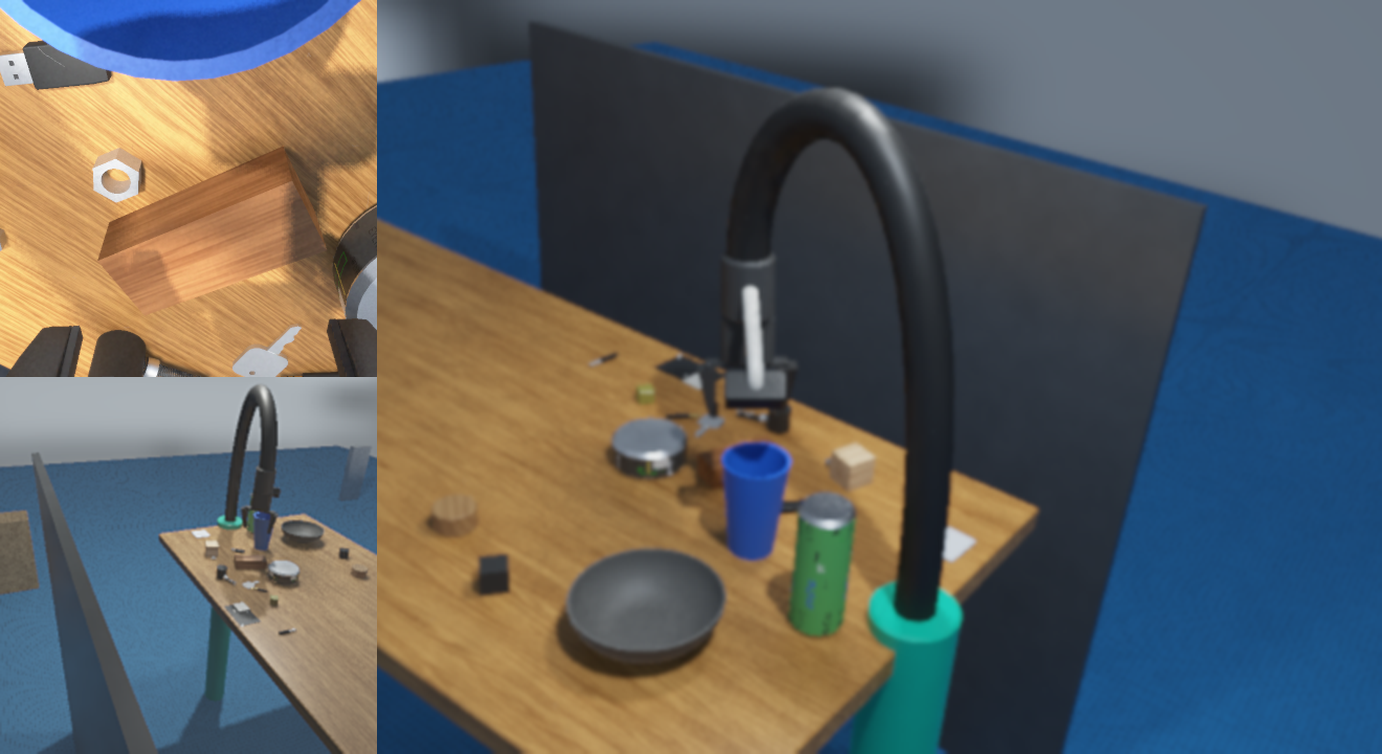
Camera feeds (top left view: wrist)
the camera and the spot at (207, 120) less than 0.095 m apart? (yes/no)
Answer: No
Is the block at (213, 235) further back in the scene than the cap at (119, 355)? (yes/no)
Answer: No
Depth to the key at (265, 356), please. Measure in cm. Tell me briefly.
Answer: In this image, the depth of the key at (265, 356) is roughly 26.8 cm.
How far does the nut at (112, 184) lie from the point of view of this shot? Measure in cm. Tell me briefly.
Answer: Along the camera's viewing axis, the nut at (112, 184) is 20.5 cm out.
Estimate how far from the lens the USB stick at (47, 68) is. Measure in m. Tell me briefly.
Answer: From the viewpoint of this photo, the USB stick at (47, 68) is 0.174 m away.
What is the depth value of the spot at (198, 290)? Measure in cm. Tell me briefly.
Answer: The spot at (198, 290) appears at a camera distance of 20.6 cm.
